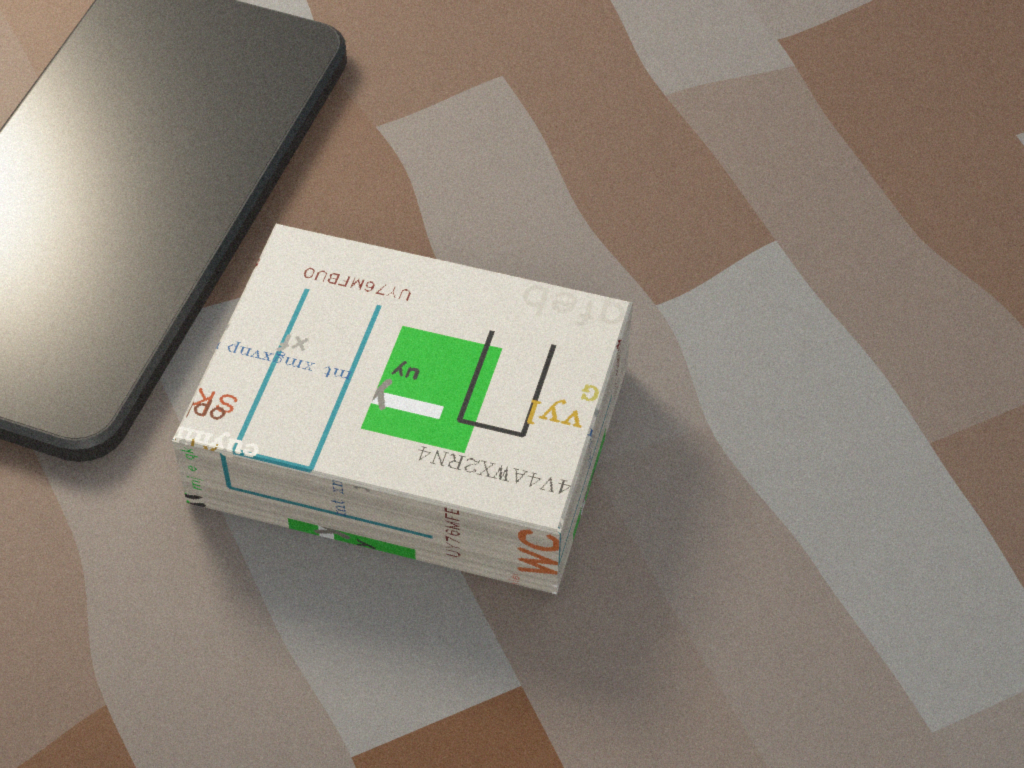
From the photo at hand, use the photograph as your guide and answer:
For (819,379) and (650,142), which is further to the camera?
(650,142)

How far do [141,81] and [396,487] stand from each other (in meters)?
0.161

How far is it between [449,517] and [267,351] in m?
0.059

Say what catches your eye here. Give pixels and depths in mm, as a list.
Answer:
- box (408,406): 422 mm

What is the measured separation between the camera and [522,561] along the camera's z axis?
0.416 meters

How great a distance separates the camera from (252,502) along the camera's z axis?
428mm

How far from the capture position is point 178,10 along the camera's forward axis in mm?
524

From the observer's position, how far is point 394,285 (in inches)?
17.43

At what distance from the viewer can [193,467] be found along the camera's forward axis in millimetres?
423

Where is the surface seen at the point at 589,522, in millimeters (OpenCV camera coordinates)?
(18, 32, 435)

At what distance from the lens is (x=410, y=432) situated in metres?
0.418

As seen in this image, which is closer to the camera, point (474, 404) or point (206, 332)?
point (474, 404)

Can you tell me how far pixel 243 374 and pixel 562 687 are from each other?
0.099 metres

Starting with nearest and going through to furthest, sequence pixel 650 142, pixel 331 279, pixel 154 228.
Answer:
1. pixel 331 279
2. pixel 154 228
3. pixel 650 142

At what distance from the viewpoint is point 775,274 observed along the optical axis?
0.480 meters

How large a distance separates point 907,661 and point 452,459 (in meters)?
0.108

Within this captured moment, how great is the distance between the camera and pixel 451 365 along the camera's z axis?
0.429 meters

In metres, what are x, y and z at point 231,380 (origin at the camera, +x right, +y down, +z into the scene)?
(-0.063, -0.001, 0.426)
